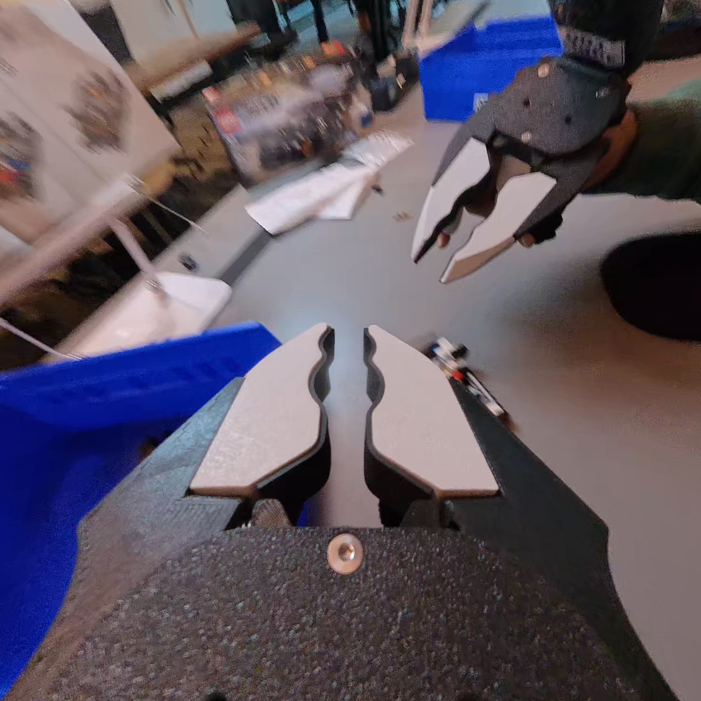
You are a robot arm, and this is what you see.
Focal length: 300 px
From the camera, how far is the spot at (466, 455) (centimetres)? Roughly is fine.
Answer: 7
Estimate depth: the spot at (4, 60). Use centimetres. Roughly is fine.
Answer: 23
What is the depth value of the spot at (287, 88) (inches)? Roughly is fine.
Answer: 19
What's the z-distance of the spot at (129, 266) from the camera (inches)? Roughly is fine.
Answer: 69
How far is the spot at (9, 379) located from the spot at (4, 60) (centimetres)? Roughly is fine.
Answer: 25
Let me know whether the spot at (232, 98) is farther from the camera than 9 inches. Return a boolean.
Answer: true
